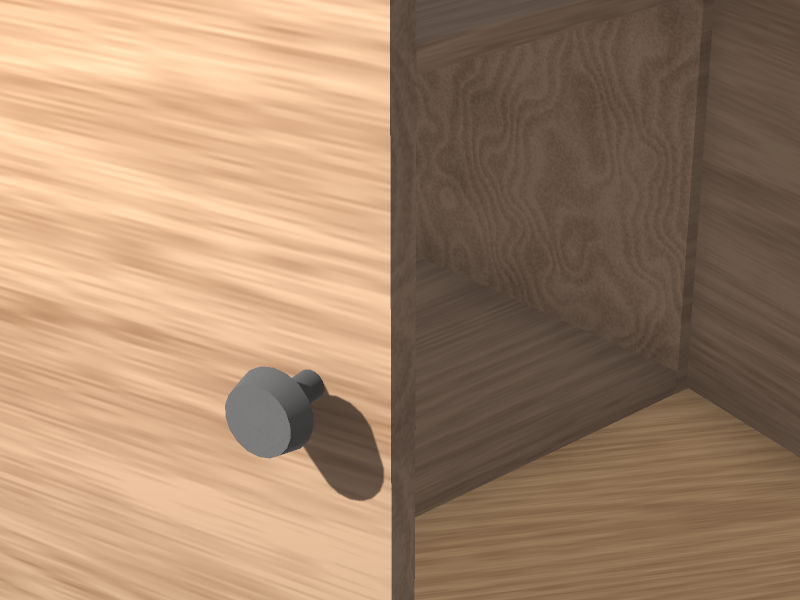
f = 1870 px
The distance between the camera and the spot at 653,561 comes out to 936mm.
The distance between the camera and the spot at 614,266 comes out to 1107mm.
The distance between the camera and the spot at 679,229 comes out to 1059mm.
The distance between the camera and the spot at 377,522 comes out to 580mm.
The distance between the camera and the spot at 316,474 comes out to 587mm.
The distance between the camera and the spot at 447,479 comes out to 982mm.
